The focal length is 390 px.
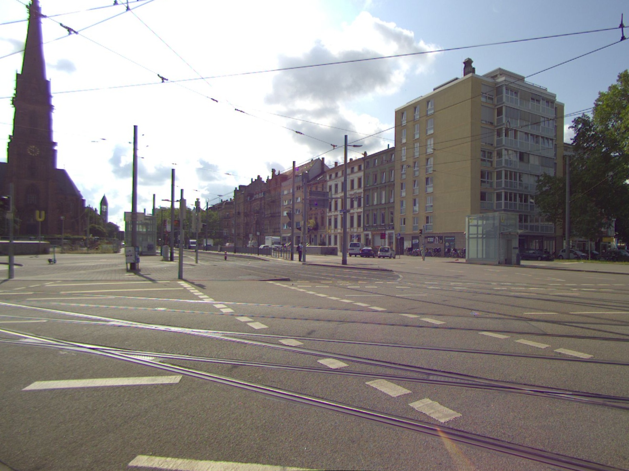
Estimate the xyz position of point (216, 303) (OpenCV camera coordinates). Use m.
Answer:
(-2.35, 1.60, 9.53)

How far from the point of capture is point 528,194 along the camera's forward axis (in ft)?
171

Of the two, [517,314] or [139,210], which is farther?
[139,210]

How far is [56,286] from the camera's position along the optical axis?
42.1ft

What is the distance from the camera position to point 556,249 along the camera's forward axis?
187 feet

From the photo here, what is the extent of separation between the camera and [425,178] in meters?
56.5

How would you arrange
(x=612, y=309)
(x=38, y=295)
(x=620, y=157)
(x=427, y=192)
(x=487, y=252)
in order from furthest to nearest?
(x=427, y=192), (x=620, y=157), (x=487, y=252), (x=38, y=295), (x=612, y=309)

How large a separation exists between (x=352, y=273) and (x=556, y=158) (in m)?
52.4

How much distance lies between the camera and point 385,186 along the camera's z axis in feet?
214

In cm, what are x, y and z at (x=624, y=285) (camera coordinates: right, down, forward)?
(1264, 195, 1506)

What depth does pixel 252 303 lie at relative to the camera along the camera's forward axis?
31.4 feet

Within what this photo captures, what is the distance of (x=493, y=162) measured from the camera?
5088 centimetres

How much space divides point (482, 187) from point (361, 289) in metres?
42.4

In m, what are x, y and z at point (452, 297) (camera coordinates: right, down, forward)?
(4.03, 1.74, 11.07)

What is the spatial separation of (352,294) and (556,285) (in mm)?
8825

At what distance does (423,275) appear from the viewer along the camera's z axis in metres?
19.4

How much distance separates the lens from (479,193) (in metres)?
49.3

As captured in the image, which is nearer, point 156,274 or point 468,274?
point 156,274

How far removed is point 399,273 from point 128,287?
1302 centimetres

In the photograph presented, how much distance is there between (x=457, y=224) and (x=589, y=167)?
1592 cm

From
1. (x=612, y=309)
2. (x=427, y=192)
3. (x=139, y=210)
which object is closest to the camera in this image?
(x=612, y=309)

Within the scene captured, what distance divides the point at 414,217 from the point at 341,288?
47923 mm

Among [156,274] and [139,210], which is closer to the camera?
[156,274]
